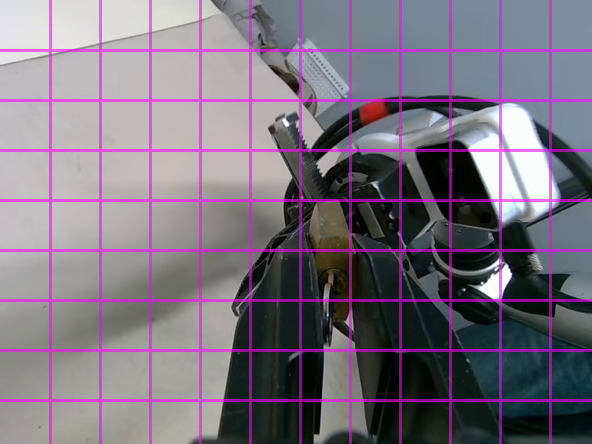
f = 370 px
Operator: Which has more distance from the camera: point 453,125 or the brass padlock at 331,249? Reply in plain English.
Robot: The farther one is point 453,125.
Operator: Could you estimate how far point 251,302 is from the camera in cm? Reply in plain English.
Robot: It's about 7.0cm away.
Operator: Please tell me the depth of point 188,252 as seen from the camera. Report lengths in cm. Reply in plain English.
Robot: The camera is 26.5cm from point 188,252.
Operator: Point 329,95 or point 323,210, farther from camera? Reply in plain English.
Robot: Point 329,95 is deeper.
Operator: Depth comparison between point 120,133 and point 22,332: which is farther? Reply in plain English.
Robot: The farther one is point 120,133.
